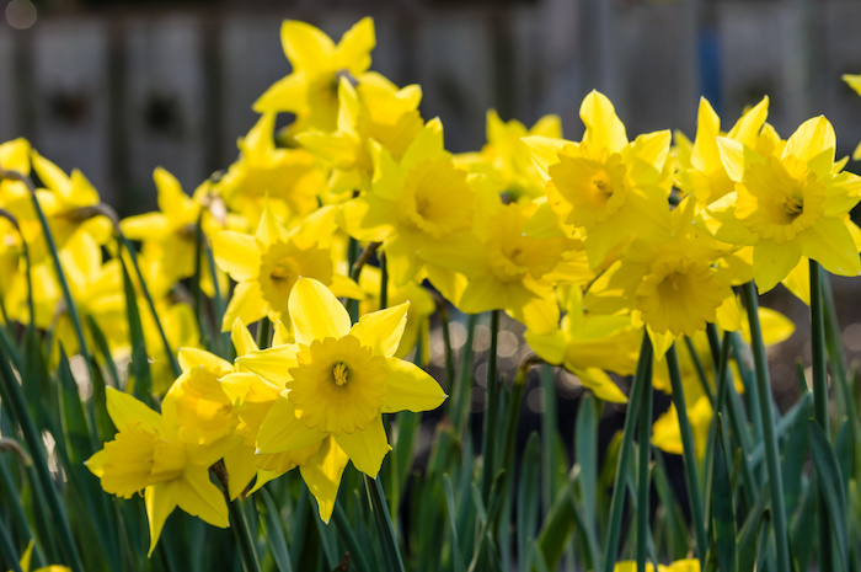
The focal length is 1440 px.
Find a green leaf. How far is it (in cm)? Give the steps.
Pixel: (137, 343)
Edges: (121, 257), (146, 404)
Size in the image = √((146 - 121)² + (404 - 257)²) = 149 px
Physical size ≈ 8.4 cm
Distance = focal length · physical size / size in the image = 1440 · 8.4 / 149 = 81.2 cm
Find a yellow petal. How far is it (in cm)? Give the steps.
Pixel: (325, 475)
Edges: (321, 519), (329, 437)
Size in the image = √((329 - 321)² + (519 - 437)²) = 82 px
Physical size ≈ 3.7 cm
Distance = focal length · physical size / size in the image = 1440 · 3.7 / 82 = 65.0 cm
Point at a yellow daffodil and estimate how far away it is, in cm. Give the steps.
Pixel: (340, 379)
Edges: (293, 288), (381, 463)
Size in the image = √((381 - 293)² + (463 - 288)²) = 196 px
Physical size ≈ 8.4 cm
Distance = focal length · physical size / size in the image = 1440 · 8.4 / 196 = 61.7 cm
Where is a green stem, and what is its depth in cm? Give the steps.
Pixel: (689, 454)
Edges: (672, 346), (704, 560)
Size in the image = √((704 - 672)² + (560 - 346)²) = 216 px
Physical size ≈ 10.7 cm
Distance = focal length · physical size / size in the image = 1440 · 10.7 / 216 = 71.3 cm
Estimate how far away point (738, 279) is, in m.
0.662
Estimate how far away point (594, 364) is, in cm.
76.0
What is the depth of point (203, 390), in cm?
65.7
